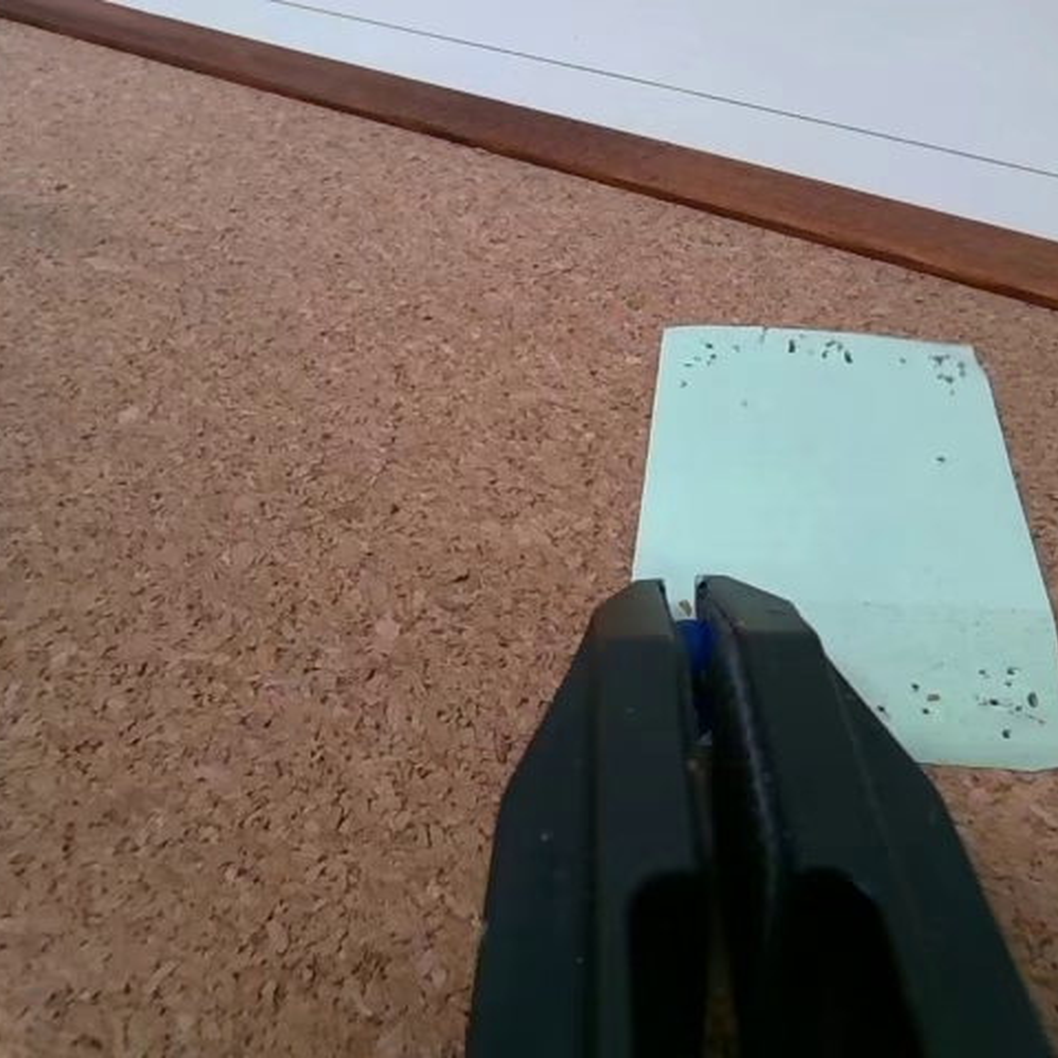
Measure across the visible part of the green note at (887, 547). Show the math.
Actual size ≈ 5.3 cm
Endpoints: (641, 529), (1034, 558)
Apparent size = sqrt((1034 - 641)^2 + (558 - 529)^2) = 394 px
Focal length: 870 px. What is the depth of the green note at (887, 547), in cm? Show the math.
Distance = focal length * actual size / apparent size = 870 * 5.3 / 394 = 11.7 cm
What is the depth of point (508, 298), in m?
0.154
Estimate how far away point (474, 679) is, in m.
0.104
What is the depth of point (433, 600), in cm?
11.2
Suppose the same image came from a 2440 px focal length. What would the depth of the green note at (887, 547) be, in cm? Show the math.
Distance = focal length * actual size / apparent size = 2440 * 5.3 / 394 = 32.8 cm
